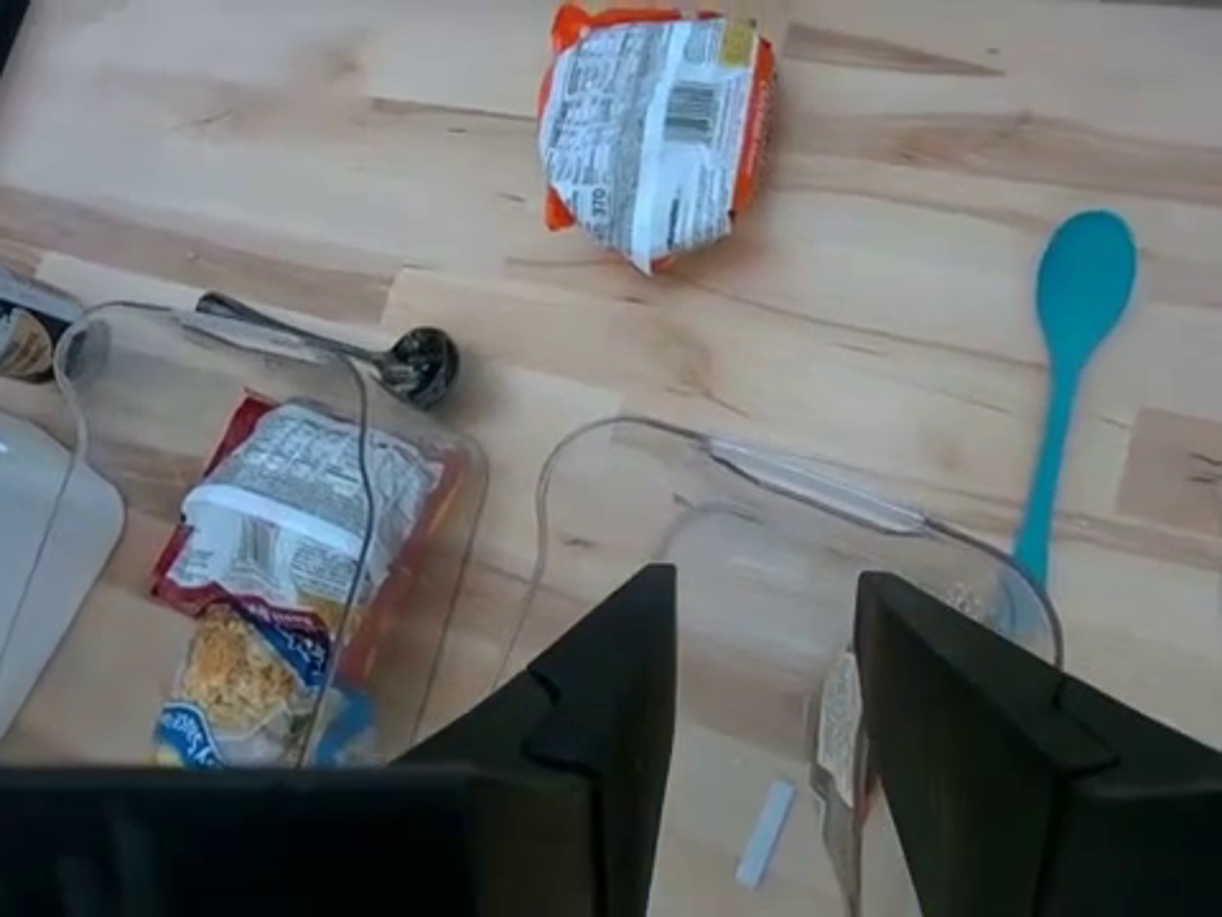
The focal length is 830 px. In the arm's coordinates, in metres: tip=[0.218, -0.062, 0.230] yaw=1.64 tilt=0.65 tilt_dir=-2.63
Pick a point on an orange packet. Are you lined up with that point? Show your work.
Orange packet: at (660, 77)
Where the gripper would land if lowered vertically: (903, 633)
Offset right in the image ~ -0.093 m
Offset up in the image ~ 0.248 m
Image right, in the arm's axes = (cos(yaw), sin(yaw)) = (cos(1.64), sin(1.64)) = (-0.069, 0.998)
Image up, in the arm's axes = (-sin(yaw), cos(yaw)) = (-0.998, -0.069)
Move = offset right * image right + offset up * image up = -0.093 * (-0.069, 0.998) + 0.248 * (-0.998, -0.069) = (-0.241, -0.110) m
Goal = tip + move = (0.218, -0.062) + (-0.241, -0.110) = (-0.023, -0.172) m
Distance to move = sqrt((-0.241)**2 + (-0.110)**2) = 0.265 m
Lined up (within 0.02 m)? 0.265 >= 0.02, so no
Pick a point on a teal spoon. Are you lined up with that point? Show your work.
Teal spoon: at (1090, 258)
Where the gripper would land if lowered vertically: (903, 633)
Offset right in the image ~ 0.082 m
Offset up in the image ~ 0.148 m
Image right, in the arm's axes = (cos(yaw), sin(yaw)) = (cos(1.64), sin(1.64)) = (-0.069, 0.998)
Image up, in the arm's axes = (-sin(yaw), cos(yaw)) = (-0.998, -0.069)
Move = offset right * image right + offset up * image up = 0.082 * (-0.069, 0.998) + 0.148 * (-0.998, -0.069) = (-0.153, 0.072) m
Goal = tip + move = (0.218, -0.062) + (-0.153, 0.072) = (0.065, 0.010) m
Distance to move = sqrt((-0.153)**2 + 0.072**2) = 0.169 m
Lined up (within 0.02 m)? 0.169 >= 0.02, so no
